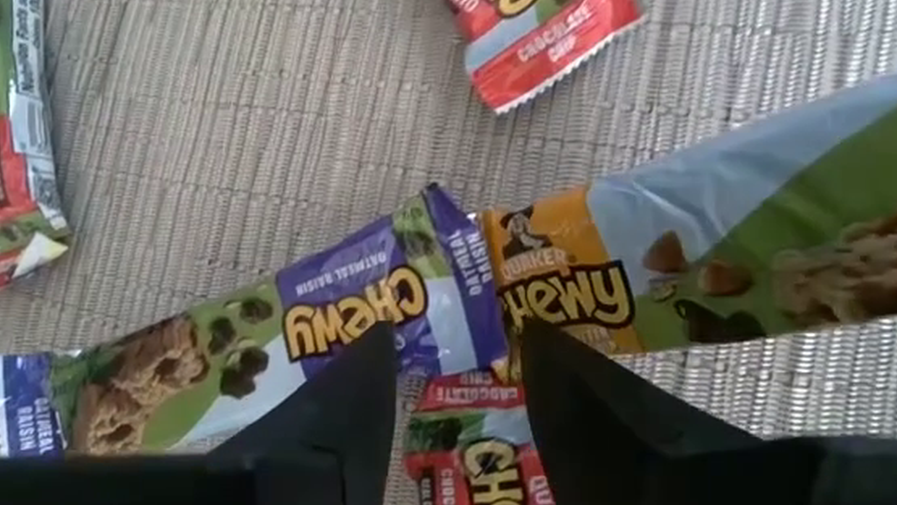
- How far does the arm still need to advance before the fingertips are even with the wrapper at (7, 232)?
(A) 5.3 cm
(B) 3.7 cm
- A
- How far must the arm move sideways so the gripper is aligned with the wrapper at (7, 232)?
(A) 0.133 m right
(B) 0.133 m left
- B
